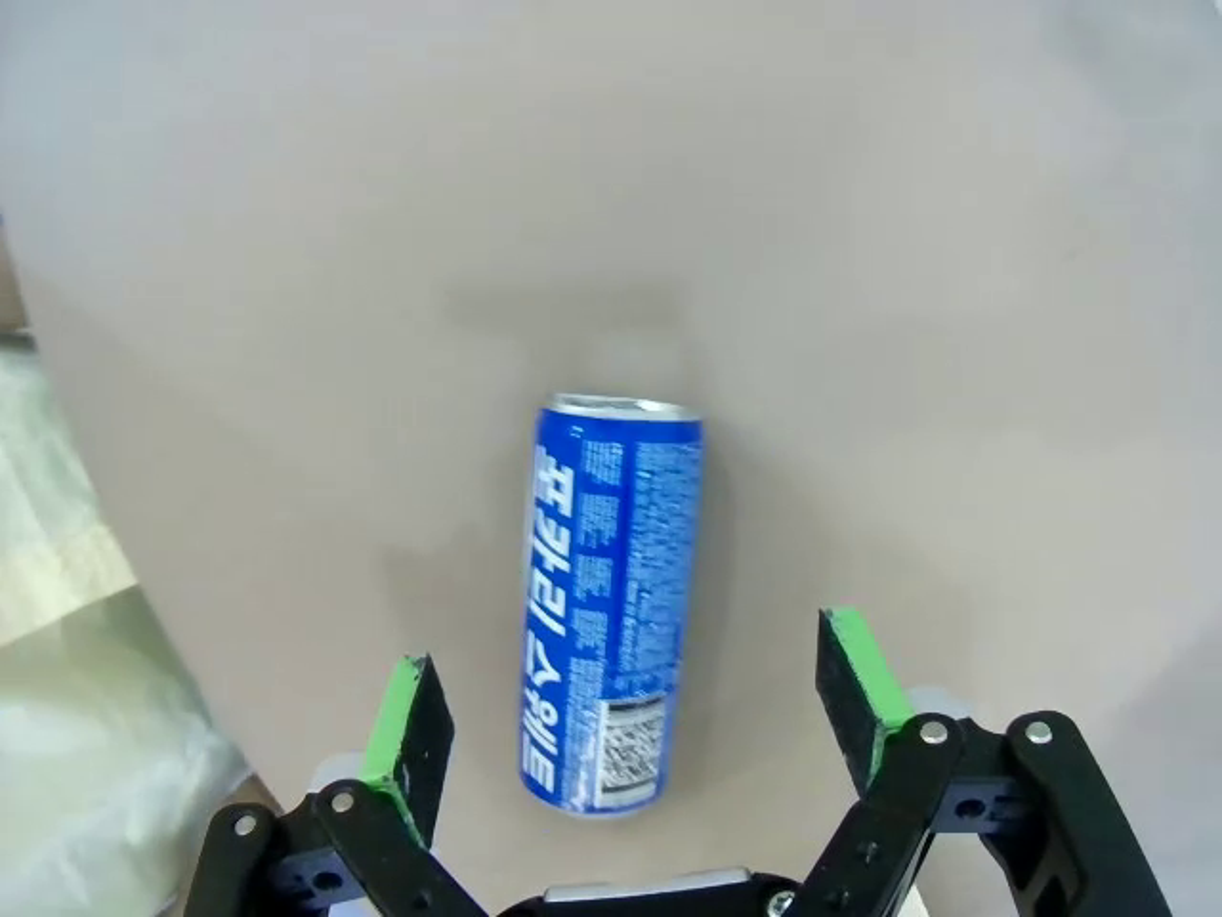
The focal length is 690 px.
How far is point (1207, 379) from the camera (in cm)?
21.5
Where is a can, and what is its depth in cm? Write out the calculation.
Position in the image: (611, 602)
Opposite edges: (525, 601), (685, 613)
Size in pixels = √((685 − 525)² + (613 − 601)²) = 160 px
True size ≈ 4.8 cm
Distance = focal length × true size / size in pixels = 690 × 4.8 / 160 = 20.7 cm
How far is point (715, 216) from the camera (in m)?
0.22
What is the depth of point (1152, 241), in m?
0.21
